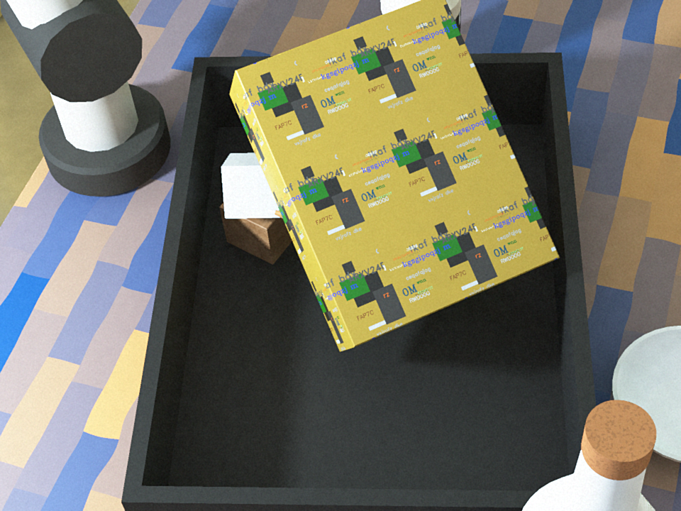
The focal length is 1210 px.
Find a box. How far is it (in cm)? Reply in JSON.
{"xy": [390, 170], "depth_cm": 82.2}
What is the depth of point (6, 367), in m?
0.916
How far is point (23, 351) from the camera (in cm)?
92.4
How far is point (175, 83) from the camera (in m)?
1.091
